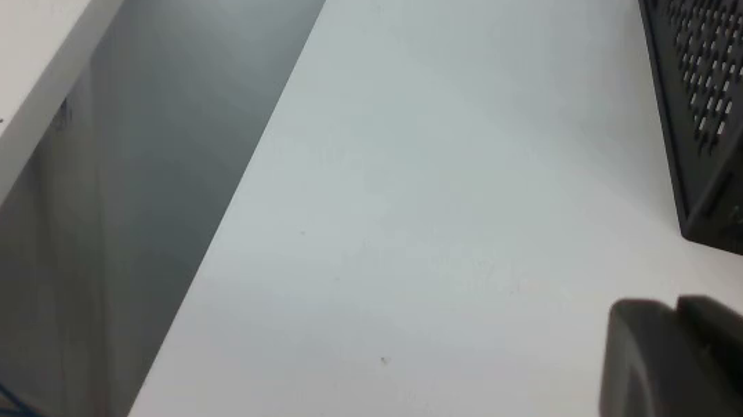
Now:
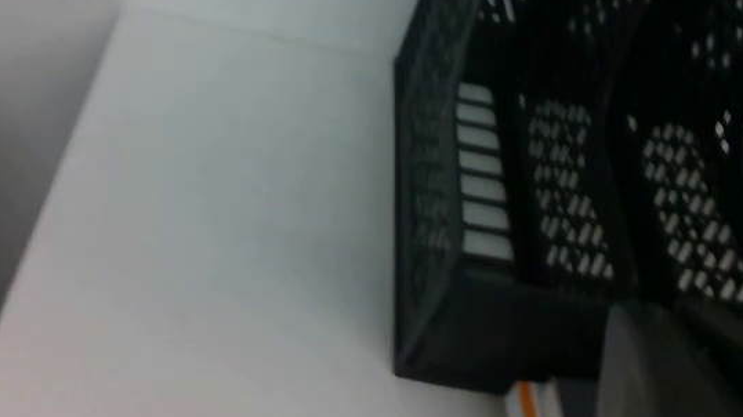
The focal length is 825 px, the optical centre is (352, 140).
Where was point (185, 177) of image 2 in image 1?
[429, 56]
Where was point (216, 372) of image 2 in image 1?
[478, 209]
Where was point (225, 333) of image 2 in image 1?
[485, 179]
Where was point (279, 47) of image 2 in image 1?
out of view
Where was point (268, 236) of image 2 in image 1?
[520, 110]
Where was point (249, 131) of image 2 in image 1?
[490, 29]
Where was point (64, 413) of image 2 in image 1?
[323, 220]
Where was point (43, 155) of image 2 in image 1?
[266, 93]
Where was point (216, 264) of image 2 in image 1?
[468, 125]
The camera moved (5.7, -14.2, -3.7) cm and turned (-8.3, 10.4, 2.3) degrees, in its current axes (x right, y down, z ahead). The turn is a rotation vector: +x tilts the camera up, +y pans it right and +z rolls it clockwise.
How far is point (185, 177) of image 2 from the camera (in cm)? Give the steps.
In image 1: (429, 56)
Lens distortion: small
Corrected for the turn = (429, 56) rotated by (8.3, -10.4, -2.3) degrees = (273, -68)
Disparity in y = -68 - 177 = -245 px
Pixels from centre = -68 - 140 = -208 px
Depth = (focal length · move down - pixels from centre · move ahead) / disparity = (825 · (-14.2) - (-208) · (-3.7)) / (-245) = (-11715 - 769.6) / (-245) = -12484.6 / (-245) = 51.0 cm
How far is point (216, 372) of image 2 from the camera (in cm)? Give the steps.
In image 1: (478, 209)
Lens distortion: small
Corrected for the turn = (478, 209) rotated by (8.3, -10.4, -2.3) degrees = (327, 87)
Disparity in y = 87 - 372 = -285 px
Pixels from centre = 87 - 140 = -53 px
Depth = (focal length · move down - pixels from centre · move ahead) / disparity = (825 · (-14.2) - (-53) · (-3.7)) / (-285) = (-11715 - 196.1) / (-285) = -11911.1 / (-285) = 41.8 cm
